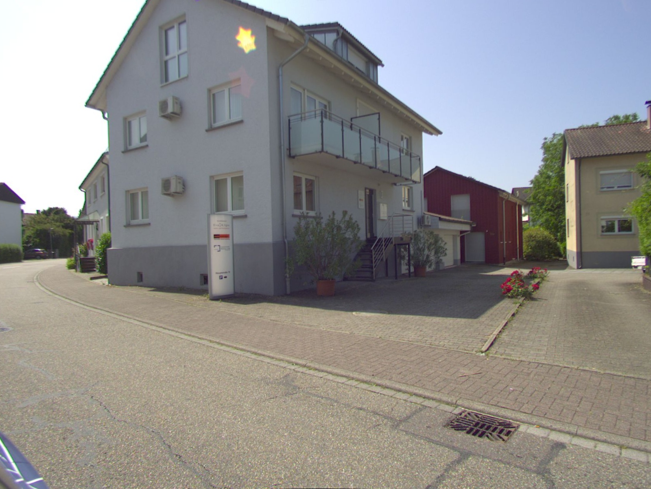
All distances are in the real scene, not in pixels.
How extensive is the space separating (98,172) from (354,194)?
53.6 ft

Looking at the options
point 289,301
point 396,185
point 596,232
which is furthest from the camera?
point 596,232

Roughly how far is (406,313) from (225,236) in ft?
17.8

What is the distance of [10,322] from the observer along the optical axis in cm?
916

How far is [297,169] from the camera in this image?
41.4 ft

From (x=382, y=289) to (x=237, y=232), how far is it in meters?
4.93

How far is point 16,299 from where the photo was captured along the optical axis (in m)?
14.3

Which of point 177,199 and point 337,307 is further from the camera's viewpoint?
point 177,199

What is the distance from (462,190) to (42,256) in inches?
2575

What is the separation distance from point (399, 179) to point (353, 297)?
23.7ft

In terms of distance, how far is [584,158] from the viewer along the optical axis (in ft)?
83.7

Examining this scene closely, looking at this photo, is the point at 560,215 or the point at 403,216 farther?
the point at 560,215

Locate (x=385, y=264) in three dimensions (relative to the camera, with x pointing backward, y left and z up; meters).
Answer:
(-17.95, -2.66, -0.87)

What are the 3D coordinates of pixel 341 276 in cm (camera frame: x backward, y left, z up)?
(-1076, -41, -82)

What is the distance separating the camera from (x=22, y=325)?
8.89 metres

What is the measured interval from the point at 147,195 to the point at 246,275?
20.3 ft

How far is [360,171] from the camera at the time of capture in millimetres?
14927

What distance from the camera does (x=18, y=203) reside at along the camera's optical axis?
218 ft

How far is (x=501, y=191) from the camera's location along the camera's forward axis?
93.9 feet

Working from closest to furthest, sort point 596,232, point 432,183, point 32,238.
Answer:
point 596,232, point 432,183, point 32,238

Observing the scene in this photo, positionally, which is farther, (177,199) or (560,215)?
(560,215)

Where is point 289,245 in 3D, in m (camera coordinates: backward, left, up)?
(-12.02, 1.05, -0.04)

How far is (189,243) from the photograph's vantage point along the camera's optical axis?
13.4 metres
